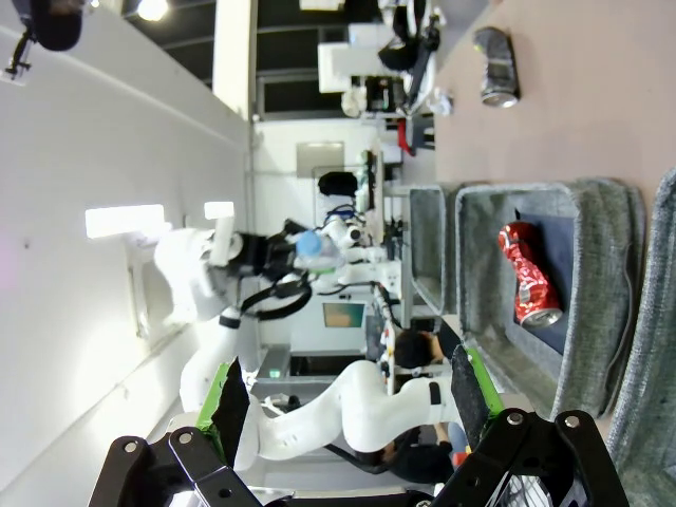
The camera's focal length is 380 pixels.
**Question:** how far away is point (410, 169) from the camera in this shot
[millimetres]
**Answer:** About 4245 millimetres

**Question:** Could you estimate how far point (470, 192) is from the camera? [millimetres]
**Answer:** About 489 millimetres

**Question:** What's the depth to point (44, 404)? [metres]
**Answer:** About 1.490 metres

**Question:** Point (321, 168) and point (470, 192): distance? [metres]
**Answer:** About 5.144 metres

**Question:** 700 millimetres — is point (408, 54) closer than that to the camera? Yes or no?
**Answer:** No

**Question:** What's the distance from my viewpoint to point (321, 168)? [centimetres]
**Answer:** About 545.7 centimetres

